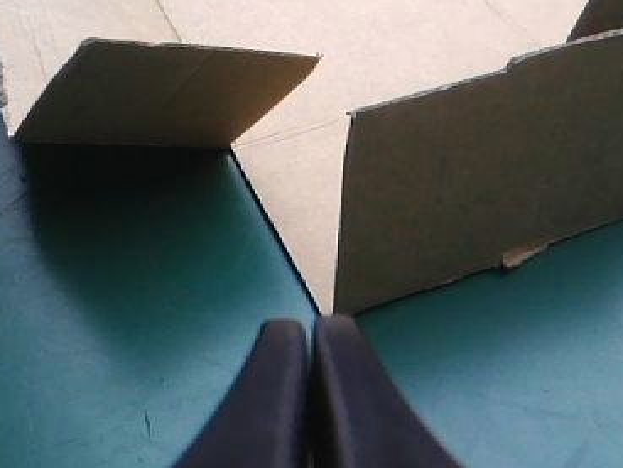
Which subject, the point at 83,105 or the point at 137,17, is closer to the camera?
the point at 83,105

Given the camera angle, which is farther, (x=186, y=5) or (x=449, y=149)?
(x=186, y=5)

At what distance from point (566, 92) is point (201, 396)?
0.164m

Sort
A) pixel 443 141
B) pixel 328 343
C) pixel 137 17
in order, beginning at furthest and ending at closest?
pixel 137 17, pixel 443 141, pixel 328 343

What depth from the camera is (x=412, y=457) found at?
0.083 metres

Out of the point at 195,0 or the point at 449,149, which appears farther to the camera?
the point at 195,0

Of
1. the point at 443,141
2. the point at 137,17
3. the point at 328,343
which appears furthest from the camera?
the point at 137,17

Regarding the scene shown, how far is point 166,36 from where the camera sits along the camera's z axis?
424 millimetres

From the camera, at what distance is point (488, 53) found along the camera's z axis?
431 mm

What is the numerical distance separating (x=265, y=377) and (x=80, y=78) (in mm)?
217

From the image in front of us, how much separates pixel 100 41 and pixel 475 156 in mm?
132

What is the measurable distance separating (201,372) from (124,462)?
40mm

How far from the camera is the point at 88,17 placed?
0.413 m

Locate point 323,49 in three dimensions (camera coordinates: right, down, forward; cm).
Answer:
(0.6, -9.5, 42.5)

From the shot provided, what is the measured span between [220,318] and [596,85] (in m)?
0.160

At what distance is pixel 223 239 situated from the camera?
13.48 inches

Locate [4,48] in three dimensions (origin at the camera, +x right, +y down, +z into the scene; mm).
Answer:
(-139, -84, 373)

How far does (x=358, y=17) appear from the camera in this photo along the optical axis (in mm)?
445

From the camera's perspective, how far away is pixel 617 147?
322 millimetres

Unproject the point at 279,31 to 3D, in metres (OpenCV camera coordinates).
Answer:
(-0.017, -0.107, 0.434)

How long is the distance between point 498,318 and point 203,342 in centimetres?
11.2

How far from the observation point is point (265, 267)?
0.334 metres

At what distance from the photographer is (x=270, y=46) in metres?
0.425
